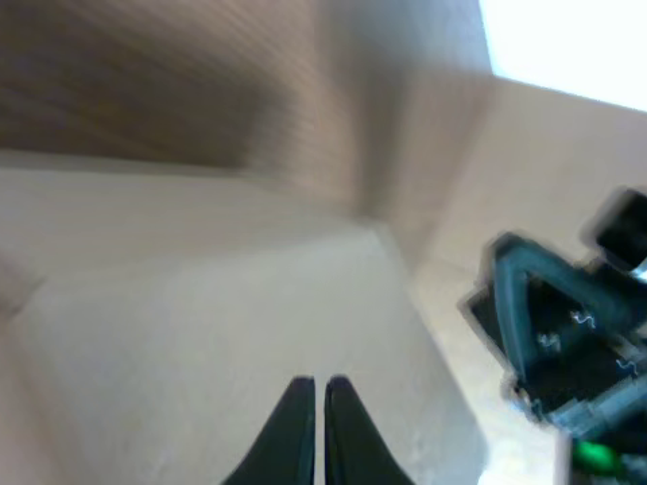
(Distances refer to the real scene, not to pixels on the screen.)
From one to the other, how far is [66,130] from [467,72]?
581 millimetres

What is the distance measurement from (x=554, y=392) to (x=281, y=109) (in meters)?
0.232

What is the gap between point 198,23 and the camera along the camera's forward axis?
20.5 cm

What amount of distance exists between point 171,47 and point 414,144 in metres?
0.408

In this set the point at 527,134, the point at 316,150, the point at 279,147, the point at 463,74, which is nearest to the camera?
the point at 279,147

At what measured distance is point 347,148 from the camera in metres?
0.400

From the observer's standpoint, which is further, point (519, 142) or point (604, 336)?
point (519, 142)

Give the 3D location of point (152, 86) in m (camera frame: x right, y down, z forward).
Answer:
(-0.078, -0.071, 0.198)

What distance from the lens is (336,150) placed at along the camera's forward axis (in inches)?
15.07

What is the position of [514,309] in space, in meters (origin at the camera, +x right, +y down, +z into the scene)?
(0.096, 0.033, 0.220)

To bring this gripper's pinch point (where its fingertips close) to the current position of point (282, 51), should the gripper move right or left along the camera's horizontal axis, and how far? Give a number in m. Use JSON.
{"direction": "left", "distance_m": 0.023}

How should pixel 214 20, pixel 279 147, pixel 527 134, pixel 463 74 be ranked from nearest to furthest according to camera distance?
1. pixel 214 20
2. pixel 279 147
3. pixel 463 74
4. pixel 527 134

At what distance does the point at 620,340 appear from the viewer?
0.229 m

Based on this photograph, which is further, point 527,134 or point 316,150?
point 527,134

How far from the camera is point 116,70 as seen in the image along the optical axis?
0.589 feet

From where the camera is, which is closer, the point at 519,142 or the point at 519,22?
the point at 519,22

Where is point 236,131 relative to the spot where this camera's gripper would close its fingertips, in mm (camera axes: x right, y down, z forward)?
(-50, -100, 165)

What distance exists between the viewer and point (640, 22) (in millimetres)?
565

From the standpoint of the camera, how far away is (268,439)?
2.57 inches

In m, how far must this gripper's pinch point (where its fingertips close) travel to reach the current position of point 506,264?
0.149

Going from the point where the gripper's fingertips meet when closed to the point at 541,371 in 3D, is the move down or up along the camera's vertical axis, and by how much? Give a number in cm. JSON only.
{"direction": "down", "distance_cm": 3.4}

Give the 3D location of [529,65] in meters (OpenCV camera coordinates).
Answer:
(0.362, -0.313, 0.772)

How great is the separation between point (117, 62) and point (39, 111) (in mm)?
38

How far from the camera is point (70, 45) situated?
16.0cm

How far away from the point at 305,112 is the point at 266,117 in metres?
0.045

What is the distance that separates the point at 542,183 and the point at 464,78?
0.336 metres

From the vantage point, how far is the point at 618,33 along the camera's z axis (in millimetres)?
601
